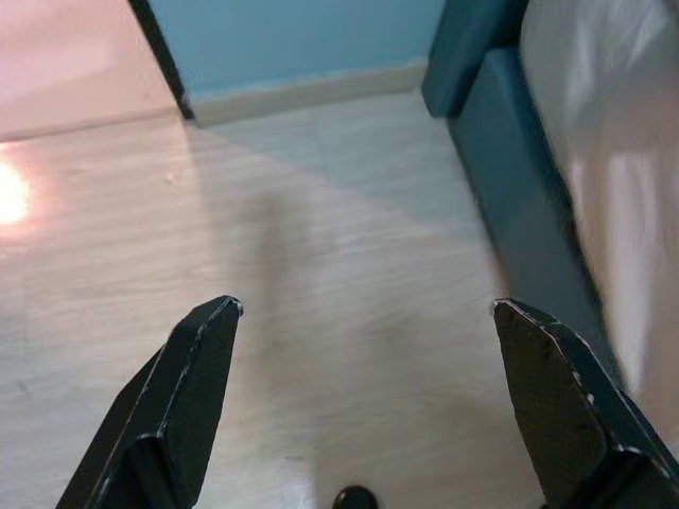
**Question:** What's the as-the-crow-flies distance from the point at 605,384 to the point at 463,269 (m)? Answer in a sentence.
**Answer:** As the crow flies, the point at 605,384 to the point at 463,269 is 0.741 meters.

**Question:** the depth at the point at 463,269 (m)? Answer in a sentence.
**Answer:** The distance between the lens and the point at 463,269 is 0.793 meters.

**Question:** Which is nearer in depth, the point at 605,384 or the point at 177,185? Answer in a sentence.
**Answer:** The nearer to the camera, of the point at 605,384 and the point at 177,185, is the point at 605,384.

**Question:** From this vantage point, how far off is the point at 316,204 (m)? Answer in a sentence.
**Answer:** The distance from the camera to the point at 316,204 comes out to 0.824 meters.

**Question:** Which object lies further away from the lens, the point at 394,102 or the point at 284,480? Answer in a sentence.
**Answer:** Of the point at 394,102 and the point at 284,480, the more remote from the camera is the point at 394,102.

